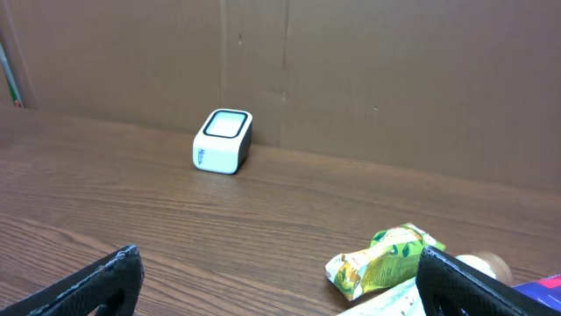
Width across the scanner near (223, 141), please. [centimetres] 10.8cm
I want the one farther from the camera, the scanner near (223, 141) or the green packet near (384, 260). the scanner
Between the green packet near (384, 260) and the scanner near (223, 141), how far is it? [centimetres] 34.3cm
